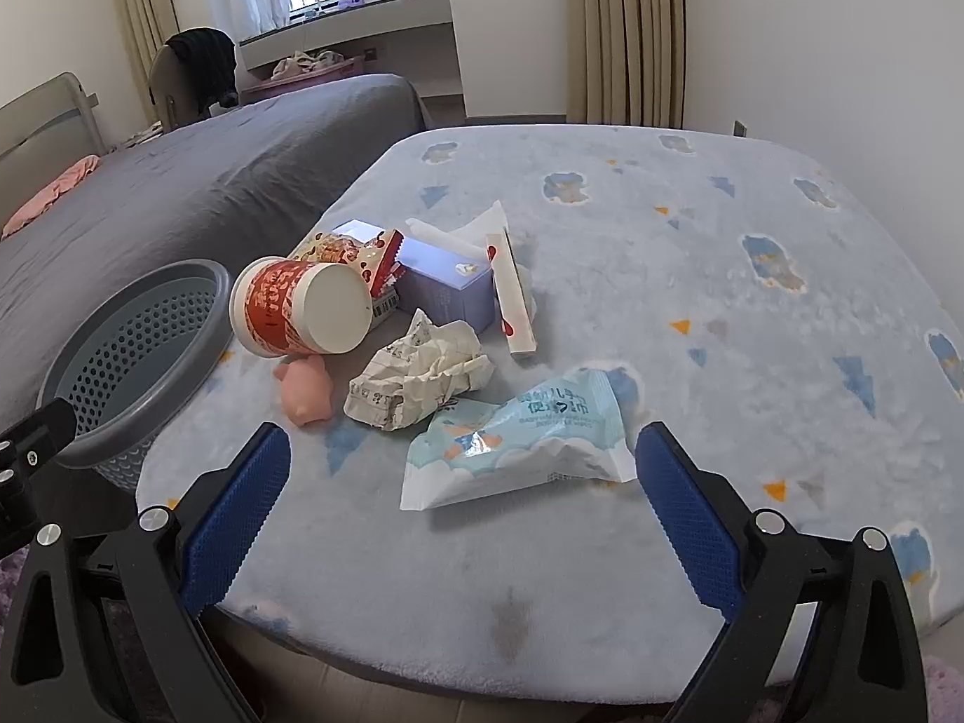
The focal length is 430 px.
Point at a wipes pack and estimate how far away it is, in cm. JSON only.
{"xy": [559, 430], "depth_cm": 19.0}
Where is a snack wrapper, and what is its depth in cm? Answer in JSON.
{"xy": [411, 376], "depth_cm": 23.0}
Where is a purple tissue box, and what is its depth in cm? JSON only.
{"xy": [443, 285], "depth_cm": 27.3}
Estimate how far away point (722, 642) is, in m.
0.040
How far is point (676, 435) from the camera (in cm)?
21.3
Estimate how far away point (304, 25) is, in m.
1.956
